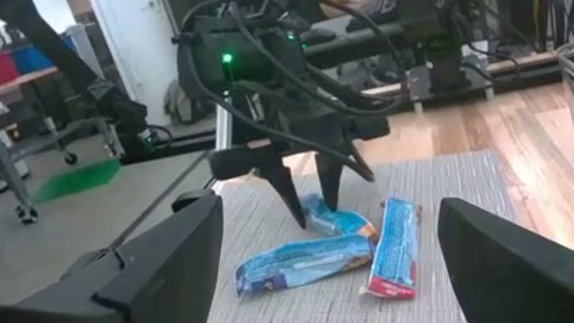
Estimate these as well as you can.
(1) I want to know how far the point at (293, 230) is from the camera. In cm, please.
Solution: approx. 49.0 cm
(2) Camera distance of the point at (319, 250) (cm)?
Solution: approx. 41.1 cm
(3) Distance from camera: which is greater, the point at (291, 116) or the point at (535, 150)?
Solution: the point at (535, 150)
